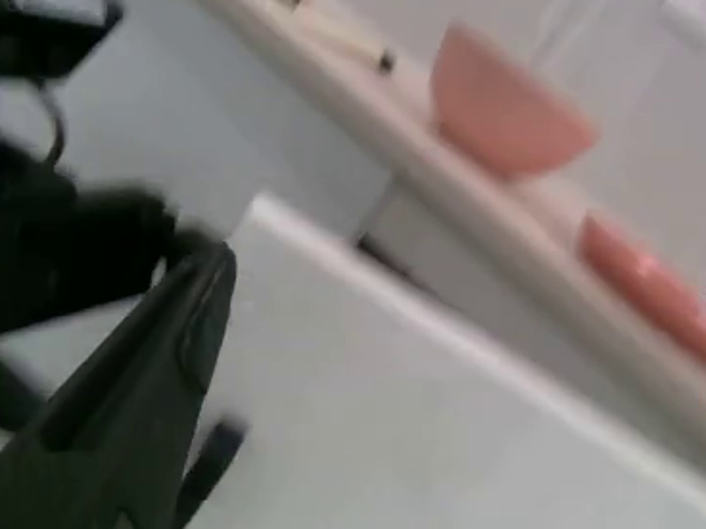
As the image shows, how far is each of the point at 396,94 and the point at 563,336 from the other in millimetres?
211

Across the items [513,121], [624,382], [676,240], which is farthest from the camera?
[676,240]

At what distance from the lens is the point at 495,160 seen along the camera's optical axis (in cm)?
47.0

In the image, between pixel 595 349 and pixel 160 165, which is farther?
pixel 160 165

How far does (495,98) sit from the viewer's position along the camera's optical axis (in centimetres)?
44.4

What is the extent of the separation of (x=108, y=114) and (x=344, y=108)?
23.5cm

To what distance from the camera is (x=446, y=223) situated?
15.36 inches

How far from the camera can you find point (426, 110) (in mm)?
484

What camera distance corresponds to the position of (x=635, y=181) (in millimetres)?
869

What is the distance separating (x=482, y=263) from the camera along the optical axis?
0.379m

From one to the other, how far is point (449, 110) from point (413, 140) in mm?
107

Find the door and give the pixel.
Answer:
(400, 432)

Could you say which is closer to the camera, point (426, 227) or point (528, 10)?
point (426, 227)

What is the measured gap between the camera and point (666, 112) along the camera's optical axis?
33.30 inches

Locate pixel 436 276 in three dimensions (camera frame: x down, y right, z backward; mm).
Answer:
(8, 53, -394)

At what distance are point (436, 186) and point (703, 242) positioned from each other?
24.39 inches

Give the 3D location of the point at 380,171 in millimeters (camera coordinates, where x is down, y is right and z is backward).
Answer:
(-60, 19, -413)

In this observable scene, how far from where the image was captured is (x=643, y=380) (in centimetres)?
32.9
